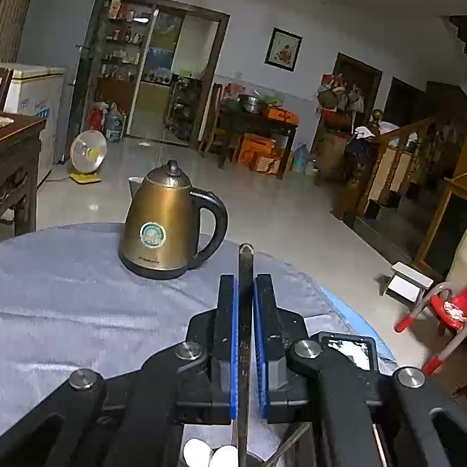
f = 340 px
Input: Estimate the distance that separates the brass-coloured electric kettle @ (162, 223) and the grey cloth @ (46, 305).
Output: About 27.3 cm, straight-line.
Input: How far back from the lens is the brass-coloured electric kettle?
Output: 64.4 cm or so.
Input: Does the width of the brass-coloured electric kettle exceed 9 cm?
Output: yes
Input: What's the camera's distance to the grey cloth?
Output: About 48.8 cm from the camera.
